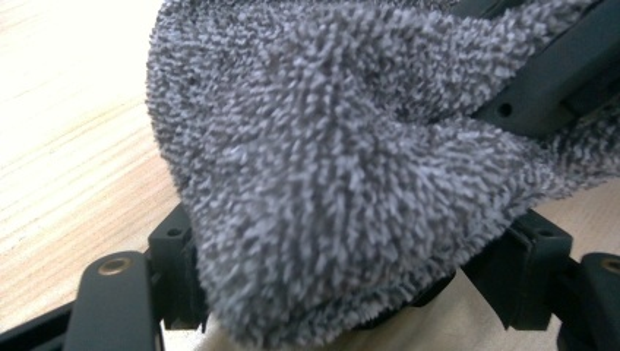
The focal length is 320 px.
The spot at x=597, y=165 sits 7 cm from the camera.
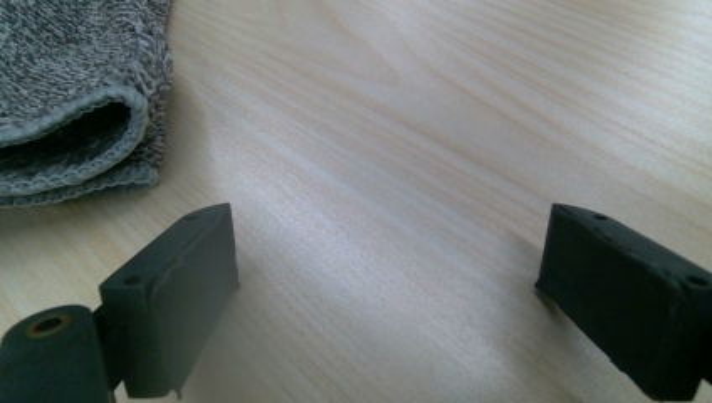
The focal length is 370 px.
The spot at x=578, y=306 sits 8 cm from the camera.
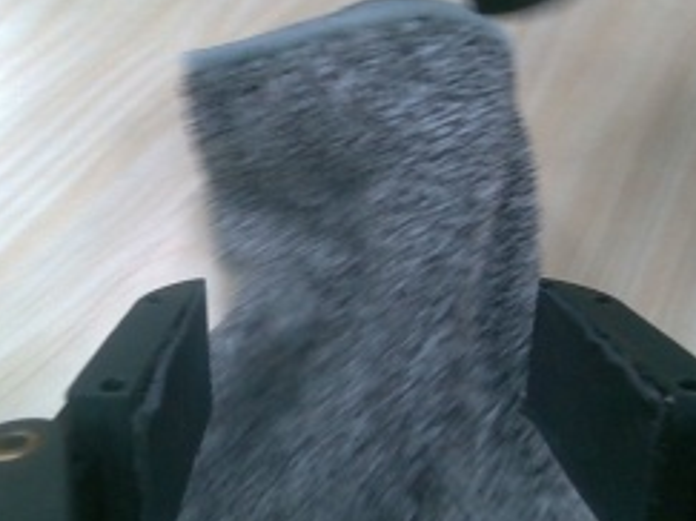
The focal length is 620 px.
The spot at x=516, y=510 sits 13 cm from the camera.
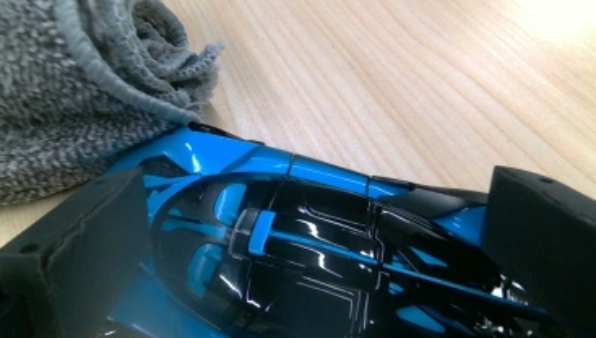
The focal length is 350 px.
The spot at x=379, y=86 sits 16 cm from the camera.
